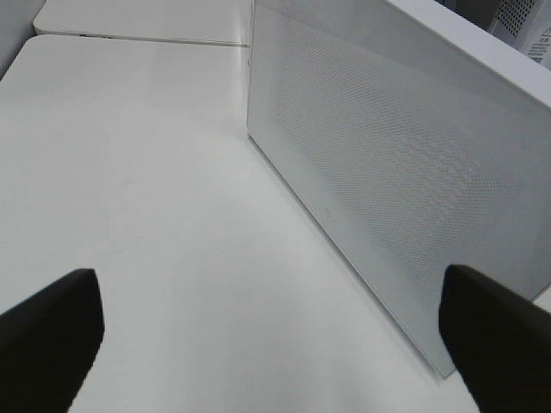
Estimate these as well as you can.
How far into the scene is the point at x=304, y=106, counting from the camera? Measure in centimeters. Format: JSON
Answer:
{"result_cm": 39.4}
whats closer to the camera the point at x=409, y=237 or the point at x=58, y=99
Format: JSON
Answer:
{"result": "point at x=409, y=237"}
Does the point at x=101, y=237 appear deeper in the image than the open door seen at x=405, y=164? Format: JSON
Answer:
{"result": true}
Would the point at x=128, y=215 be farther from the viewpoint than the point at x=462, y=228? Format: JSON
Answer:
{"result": true}
